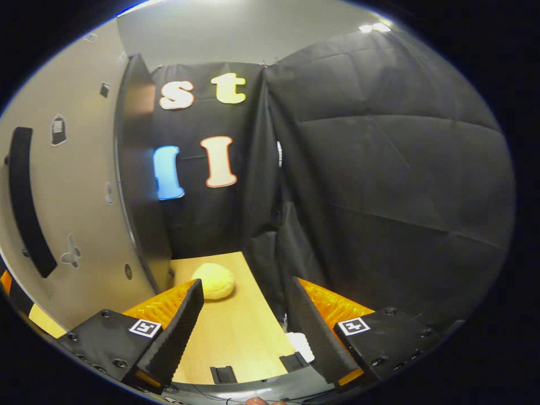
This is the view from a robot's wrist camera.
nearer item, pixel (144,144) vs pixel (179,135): Pixel (144,144)
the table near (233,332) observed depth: 38.1 cm
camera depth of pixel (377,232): 48.8 cm
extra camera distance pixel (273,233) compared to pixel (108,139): 70.4 cm
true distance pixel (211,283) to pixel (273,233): 48.1 cm
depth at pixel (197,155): 77.9 cm
